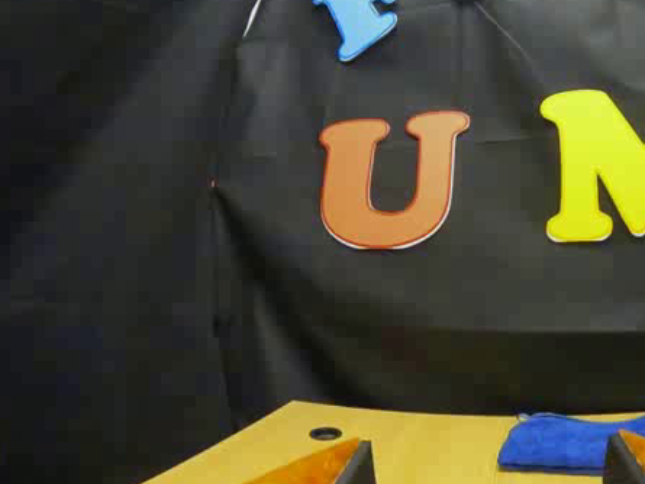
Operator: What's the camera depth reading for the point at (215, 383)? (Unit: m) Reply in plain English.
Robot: Around 0.961 m.
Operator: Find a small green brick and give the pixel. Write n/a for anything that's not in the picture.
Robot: n/a
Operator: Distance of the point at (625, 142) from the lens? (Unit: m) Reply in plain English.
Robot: Approximately 0.630 m.
